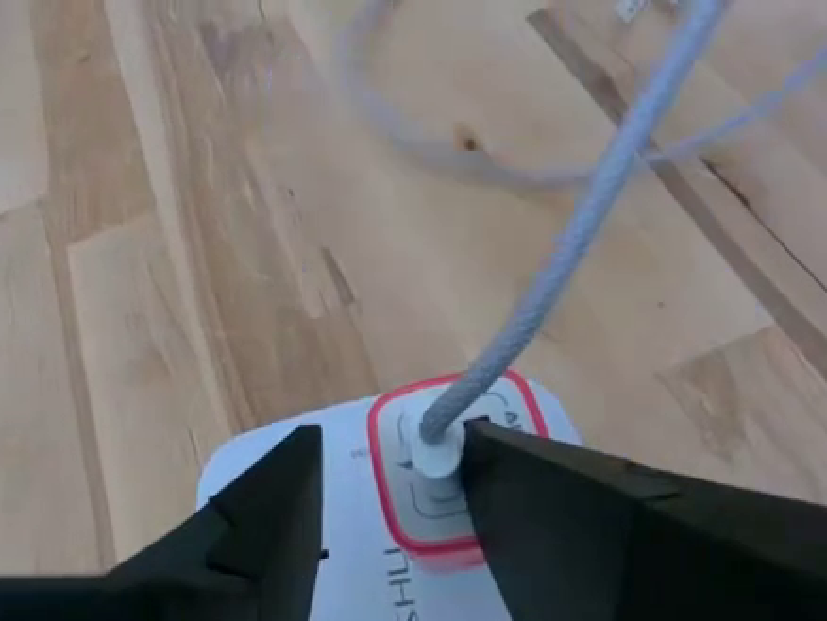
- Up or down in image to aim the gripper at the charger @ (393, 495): down
